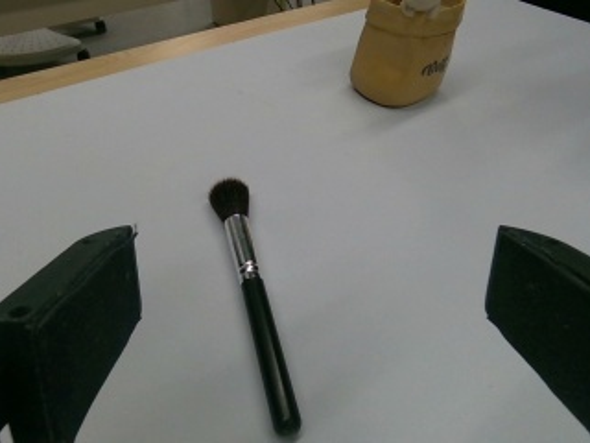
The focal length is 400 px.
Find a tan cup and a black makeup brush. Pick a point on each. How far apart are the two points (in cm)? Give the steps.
Tan cup: at (404, 43), depth ≈ 30.5 cm
Black makeup brush: at (229, 196), depth ≈ 24.3 cm
Offset in the image plane ≈ 17.6 cm
Depth offset = 30.5 - 24.3 = 6.2 cm
Straight-line distance = sqrt(offset in the image plane^2 + depth offset^2) = sqrt(17.6^2 + 6.2^2) = 18.7 cm
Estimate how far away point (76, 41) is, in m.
1.666
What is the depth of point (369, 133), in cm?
31.5
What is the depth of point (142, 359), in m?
0.185
